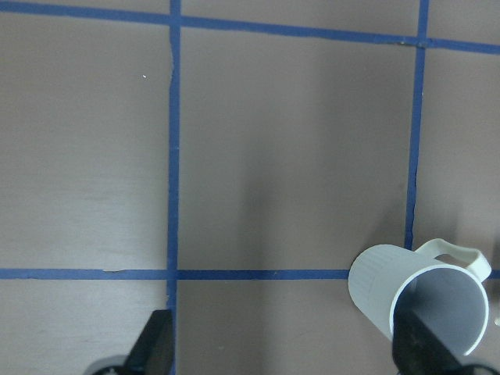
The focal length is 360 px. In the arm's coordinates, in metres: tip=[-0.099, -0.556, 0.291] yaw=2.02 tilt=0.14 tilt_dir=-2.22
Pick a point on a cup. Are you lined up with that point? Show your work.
Cup: pixel (426, 305)
Spot straight below the gripper: (277, 241)
Error right in the image ~ 0.157 m
Error up in the image ~ -0.066 m
Image right, in the arm's axes = (cos(yaw), sin(yaw)) = (cos(2.02), sin(2.02)) = (-0.434, 0.901)
Image up, in the arm's axes = (-sin(yaw), cos(yaw)) = (-0.901, -0.434)
Move = error right * image right + error up * image up = 0.157 * (-0.434, 0.901) + (-0.066) * (-0.901, -0.434) = (-0.009, 0.170) m
New position = tip + move = (-0.099, -0.556) + (-0.009, 0.170) = (-0.108, -0.386) m
Length of the move = sqrt((-0.009)**2 + 0.170**2) = 0.170 m
Lined up (within 0.02 m)? 0.170 >= 0.02, so no
